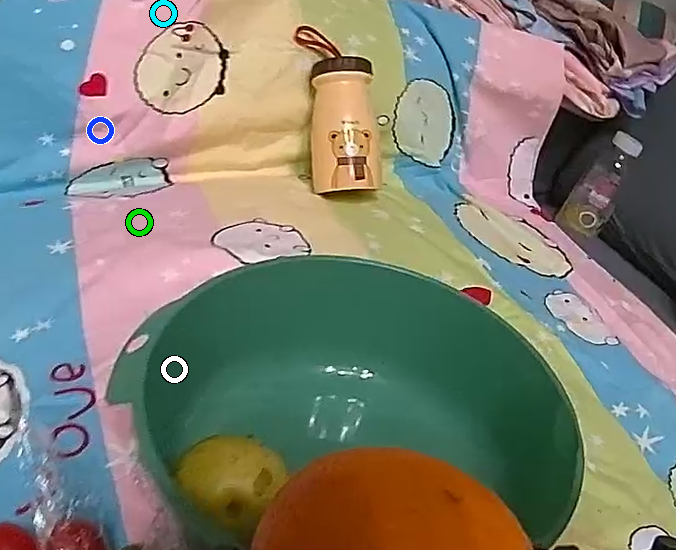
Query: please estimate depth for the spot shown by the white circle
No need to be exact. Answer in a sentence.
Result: Seen from the camera, the spot shown by the white circle lies at a depth of 27 cm.
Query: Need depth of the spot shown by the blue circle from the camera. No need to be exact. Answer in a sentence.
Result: The distance between the lens and the spot shown by the blue circle is 51 cm.
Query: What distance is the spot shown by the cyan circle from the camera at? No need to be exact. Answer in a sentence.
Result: The scene depth at the spot shown by the cyan circle is 51 cm.
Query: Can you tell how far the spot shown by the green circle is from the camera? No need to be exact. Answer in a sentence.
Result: The spot shown by the green circle lies at roughly 47 cm from the camera.
